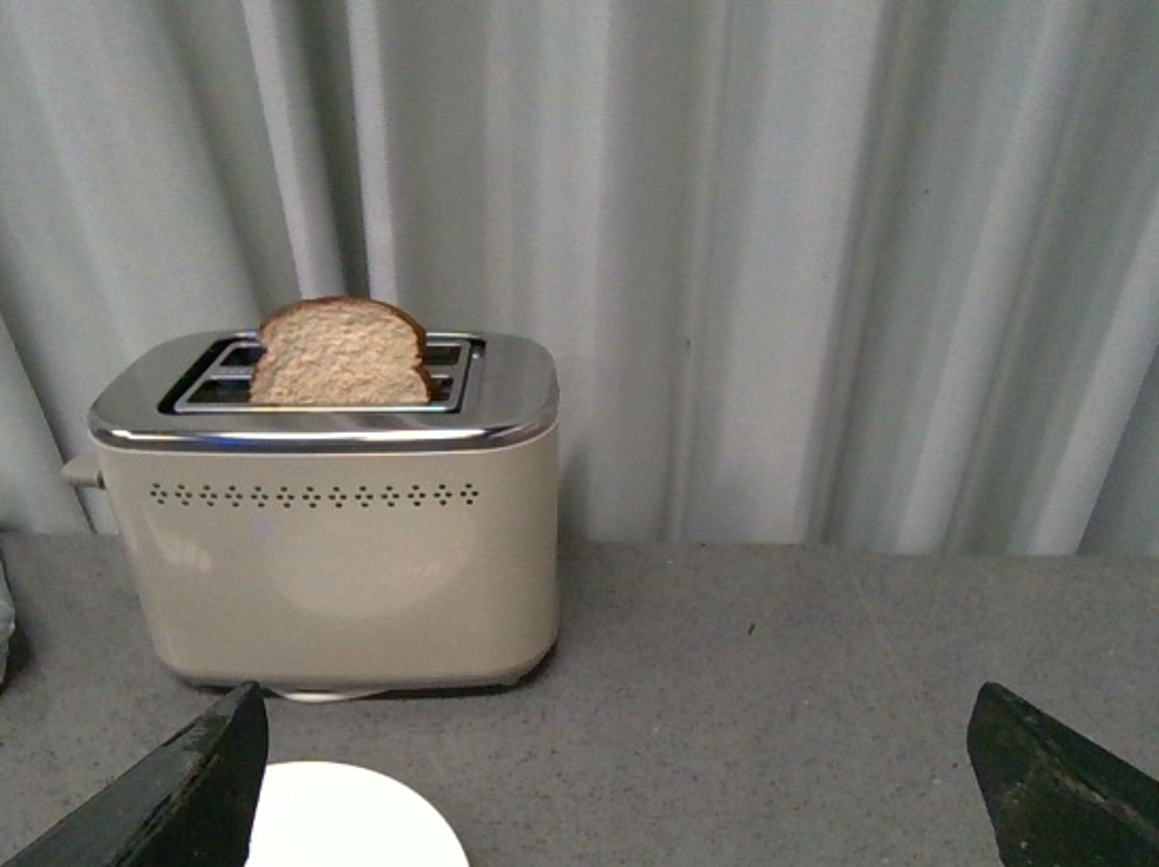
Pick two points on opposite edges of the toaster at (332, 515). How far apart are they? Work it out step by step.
True size: about 23.5 cm
Endpoints: (115, 515), (556, 515)
Size in the image = 556 - 115 = 441 px
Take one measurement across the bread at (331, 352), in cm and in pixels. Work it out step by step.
True size: about 8.6 cm
Endpoints: (264, 352), (423, 352)
Size in the image = 423 - 264 = 159 px
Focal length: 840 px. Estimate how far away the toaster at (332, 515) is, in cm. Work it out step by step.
Depth = focal length * true size / size in the image = 840 * 23.5 / 441 = 44.8 cm
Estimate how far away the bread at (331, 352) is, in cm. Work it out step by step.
Depth = focal length * true size / size in the image = 840 * 8.6 / 159 = 45.4 cm
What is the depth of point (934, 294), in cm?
58.0
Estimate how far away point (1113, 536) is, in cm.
65.2
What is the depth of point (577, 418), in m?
0.633
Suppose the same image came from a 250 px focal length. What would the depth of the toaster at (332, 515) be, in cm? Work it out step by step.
Depth = focal length * true size / size in the image = 250 * 23.5 / 441 = 13.3 cm
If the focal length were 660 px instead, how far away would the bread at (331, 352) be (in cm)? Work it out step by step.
Depth = focal length * true size / size in the image = 660 * 8.6 / 159 = 35.7 cm
